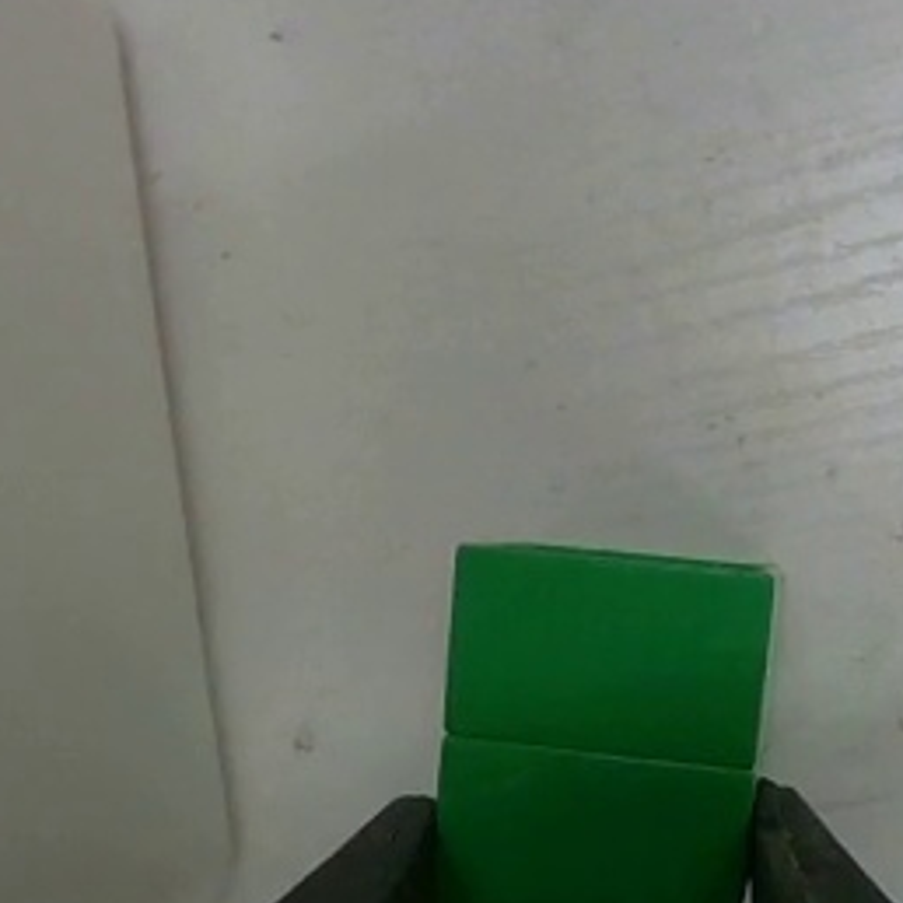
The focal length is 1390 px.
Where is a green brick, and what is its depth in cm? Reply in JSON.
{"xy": [621, 652], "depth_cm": 13.4}
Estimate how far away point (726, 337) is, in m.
0.171
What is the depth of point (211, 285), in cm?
18.1
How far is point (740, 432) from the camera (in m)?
0.171
